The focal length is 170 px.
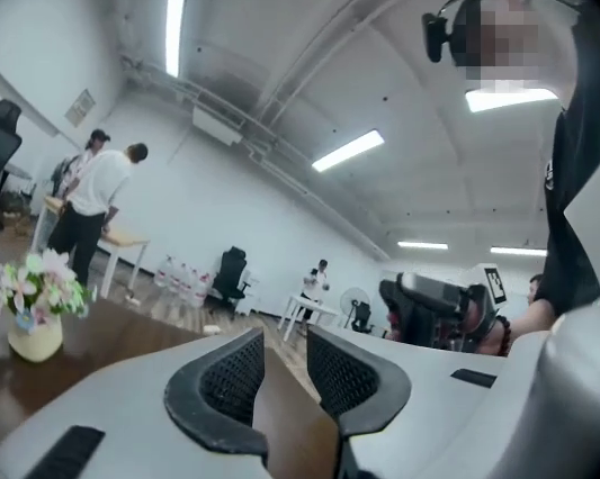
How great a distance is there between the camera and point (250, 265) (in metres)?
3.402

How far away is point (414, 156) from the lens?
2.637 metres

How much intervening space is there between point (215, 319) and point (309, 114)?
374.0 centimetres

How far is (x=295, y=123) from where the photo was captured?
2882mm

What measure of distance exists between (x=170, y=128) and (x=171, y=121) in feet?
0.528

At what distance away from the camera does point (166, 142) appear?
2425mm

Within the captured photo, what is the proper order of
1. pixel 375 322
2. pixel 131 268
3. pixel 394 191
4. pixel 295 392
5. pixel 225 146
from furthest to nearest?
pixel 375 322 > pixel 394 191 > pixel 225 146 > pixel 131 268 > pixel 295 392

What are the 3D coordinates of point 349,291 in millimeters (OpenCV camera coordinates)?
(1305, 1357, 4297)

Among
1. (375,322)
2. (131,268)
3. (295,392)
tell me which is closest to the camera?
(295,392)

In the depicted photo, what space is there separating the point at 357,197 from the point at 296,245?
7.196 feet

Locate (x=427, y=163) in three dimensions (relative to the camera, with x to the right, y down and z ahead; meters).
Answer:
(2.330, -1.376, 2.625)

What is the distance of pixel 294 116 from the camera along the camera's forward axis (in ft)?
8.967

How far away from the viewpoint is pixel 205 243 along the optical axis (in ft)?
9.612

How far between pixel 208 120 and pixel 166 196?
1.563m

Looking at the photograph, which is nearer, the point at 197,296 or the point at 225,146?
the point at 197,296

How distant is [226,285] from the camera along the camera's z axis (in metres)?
2.799

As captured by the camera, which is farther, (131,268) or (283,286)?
(283,286)

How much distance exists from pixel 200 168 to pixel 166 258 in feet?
5.963

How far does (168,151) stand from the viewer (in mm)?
2471

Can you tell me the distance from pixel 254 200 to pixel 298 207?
42.29 inches

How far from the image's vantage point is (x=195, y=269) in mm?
2591

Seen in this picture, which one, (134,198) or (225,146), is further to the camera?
(225,146)

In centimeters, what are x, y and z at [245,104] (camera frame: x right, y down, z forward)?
(-94.5, -254.4, 259.4)
